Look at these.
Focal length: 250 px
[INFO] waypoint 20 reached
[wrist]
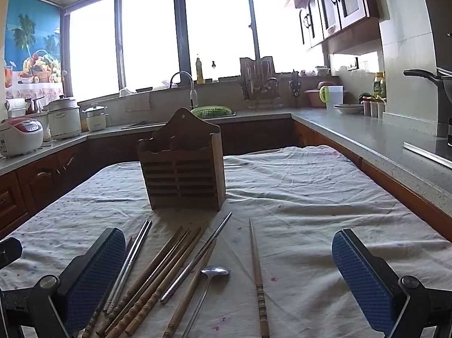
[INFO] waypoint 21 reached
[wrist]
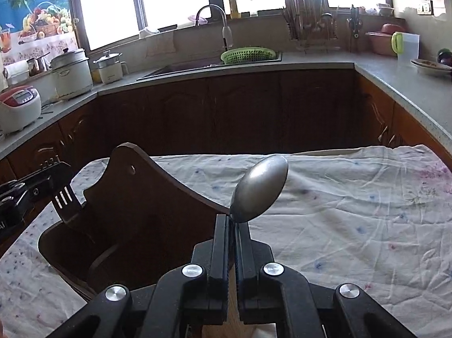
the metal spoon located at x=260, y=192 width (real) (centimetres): 1.8
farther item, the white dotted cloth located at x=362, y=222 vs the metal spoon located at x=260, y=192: white dotted cloth
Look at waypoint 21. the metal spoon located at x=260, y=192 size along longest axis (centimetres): 3.8
